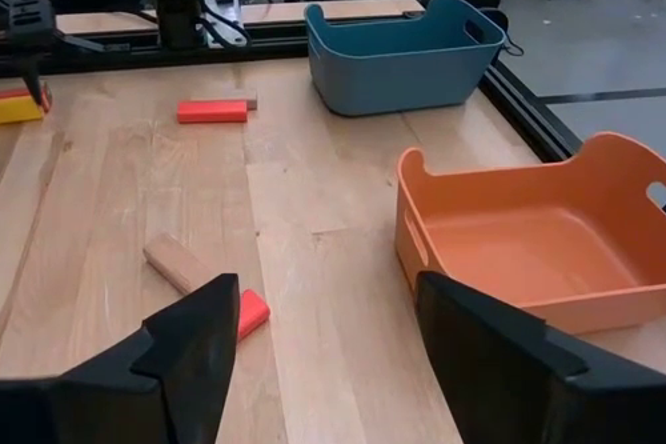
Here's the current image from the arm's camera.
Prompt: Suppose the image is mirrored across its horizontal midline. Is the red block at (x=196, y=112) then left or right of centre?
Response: Left

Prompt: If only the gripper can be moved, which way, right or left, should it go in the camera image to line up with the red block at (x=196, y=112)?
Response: Left

